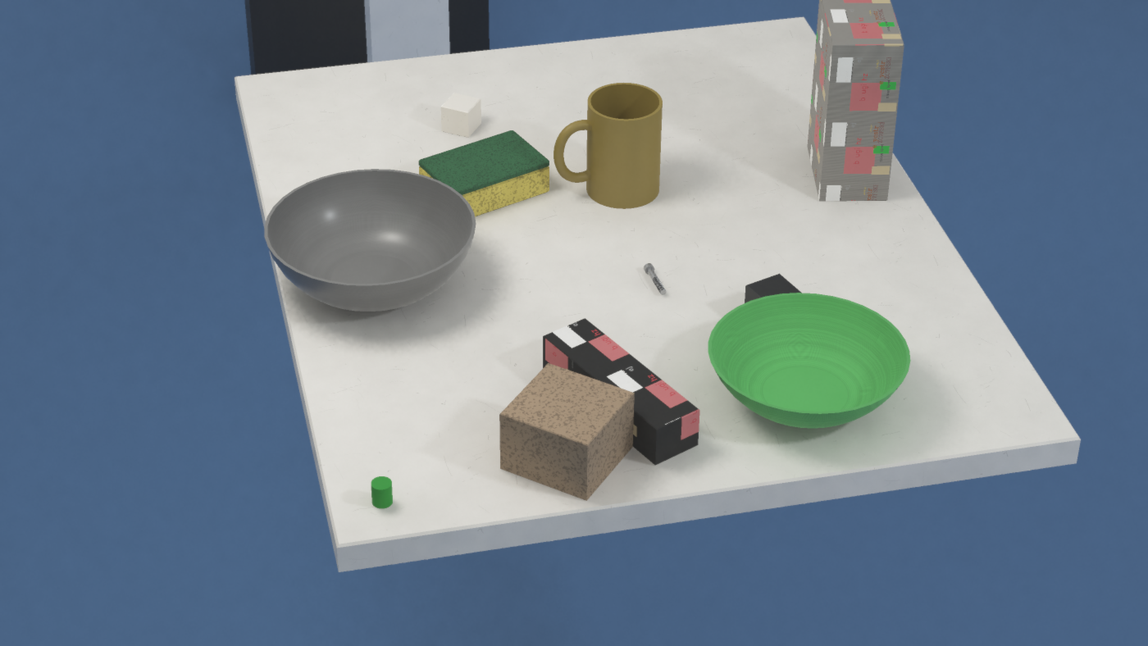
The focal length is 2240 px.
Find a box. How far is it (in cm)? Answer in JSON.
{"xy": [567, 431], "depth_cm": 180.0}
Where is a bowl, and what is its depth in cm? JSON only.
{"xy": [370, 238], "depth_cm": 211.0}
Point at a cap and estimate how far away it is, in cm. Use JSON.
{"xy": [381, 492], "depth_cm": 180.1}
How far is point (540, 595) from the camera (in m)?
2.74
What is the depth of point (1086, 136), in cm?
362.4
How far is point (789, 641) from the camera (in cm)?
267.8
